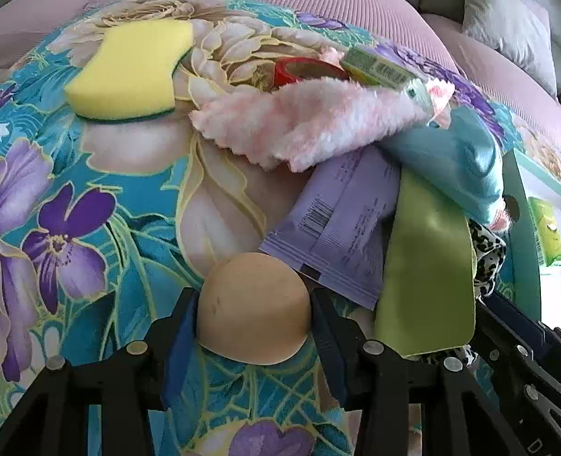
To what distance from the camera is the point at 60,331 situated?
0.320 feet

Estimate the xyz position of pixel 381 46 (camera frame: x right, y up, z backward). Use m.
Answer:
(0.128, 0.216, -0.271)

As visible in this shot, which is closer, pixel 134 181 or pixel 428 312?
pixel 428 312

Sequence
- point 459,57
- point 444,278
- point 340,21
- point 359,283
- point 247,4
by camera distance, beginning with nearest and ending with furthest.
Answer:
point 444,278, point 359,283, point 247,4, point 340,21, point 459,57

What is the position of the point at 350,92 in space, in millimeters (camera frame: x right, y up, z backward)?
(36, 66, -123)

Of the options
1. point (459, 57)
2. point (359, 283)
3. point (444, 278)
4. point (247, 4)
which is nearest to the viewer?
point (444, 278)

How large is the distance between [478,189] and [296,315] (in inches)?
4.12

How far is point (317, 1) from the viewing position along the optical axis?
0.33 m

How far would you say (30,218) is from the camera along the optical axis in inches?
4.57

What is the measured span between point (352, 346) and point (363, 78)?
164 millimetres

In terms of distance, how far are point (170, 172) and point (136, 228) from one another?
1.53 inches

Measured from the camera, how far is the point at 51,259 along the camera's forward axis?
0.11 m

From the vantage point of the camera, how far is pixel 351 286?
127 millimetres

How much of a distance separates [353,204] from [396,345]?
0.07 meters

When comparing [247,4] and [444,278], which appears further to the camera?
[247,4]

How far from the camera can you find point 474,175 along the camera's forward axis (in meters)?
0.11

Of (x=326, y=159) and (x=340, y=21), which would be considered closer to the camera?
(x=326, y=159)

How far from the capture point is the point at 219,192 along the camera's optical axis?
150 mm

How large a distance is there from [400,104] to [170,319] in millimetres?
150

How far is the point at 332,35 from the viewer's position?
0.26 meters

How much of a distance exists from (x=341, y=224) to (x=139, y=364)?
10.3cm

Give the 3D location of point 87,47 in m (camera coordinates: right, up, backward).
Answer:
(-0.184, 0.179, -0.183)

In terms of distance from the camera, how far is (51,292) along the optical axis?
0.340 feet
